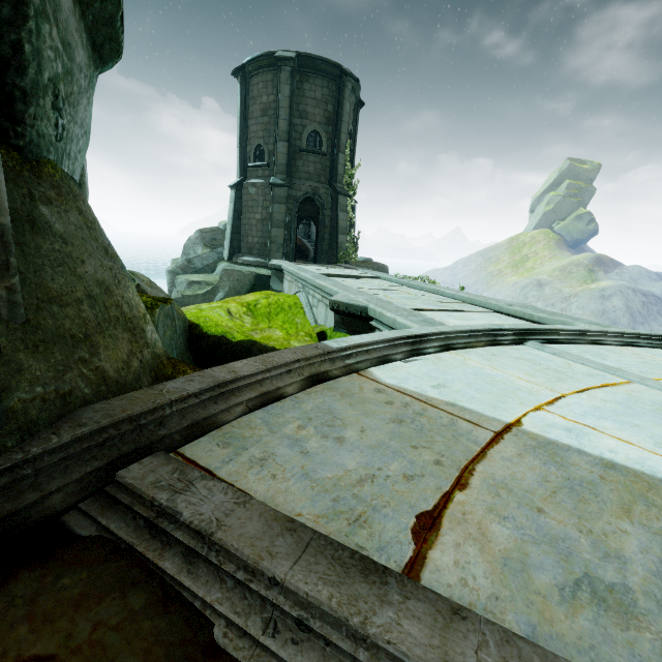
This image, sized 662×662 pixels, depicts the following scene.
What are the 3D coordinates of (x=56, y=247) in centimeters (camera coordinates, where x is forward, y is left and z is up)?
(190, 158, 48)

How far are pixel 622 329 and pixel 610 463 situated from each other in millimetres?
4618

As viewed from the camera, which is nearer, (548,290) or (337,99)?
(337,99)

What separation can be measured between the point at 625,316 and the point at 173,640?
160 feet

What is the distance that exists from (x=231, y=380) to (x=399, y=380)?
147 cm

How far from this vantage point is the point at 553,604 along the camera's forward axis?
43.7 inches

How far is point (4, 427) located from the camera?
135 cm

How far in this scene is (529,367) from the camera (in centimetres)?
359

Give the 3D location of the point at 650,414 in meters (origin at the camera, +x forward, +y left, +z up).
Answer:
(2.67, -2.58, -0.67)

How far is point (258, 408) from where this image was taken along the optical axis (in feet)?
7.17

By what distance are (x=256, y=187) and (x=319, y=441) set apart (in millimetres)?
18370

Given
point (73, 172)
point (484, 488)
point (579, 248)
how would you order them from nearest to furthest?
point (484, 488) < point (73, 172) < point (579, 248)

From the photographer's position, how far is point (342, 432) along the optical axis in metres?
2.02

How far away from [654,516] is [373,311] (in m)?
4.36

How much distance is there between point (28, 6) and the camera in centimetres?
172

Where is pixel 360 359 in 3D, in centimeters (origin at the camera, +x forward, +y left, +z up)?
(317, -28, -27)

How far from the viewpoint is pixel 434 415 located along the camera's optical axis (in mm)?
2346

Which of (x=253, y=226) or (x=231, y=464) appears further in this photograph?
(x=253, y=226)

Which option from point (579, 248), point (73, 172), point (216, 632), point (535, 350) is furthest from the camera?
point (579, 248)

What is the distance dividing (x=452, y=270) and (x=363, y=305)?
71181mm

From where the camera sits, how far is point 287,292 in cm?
1384

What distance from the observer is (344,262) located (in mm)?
18375
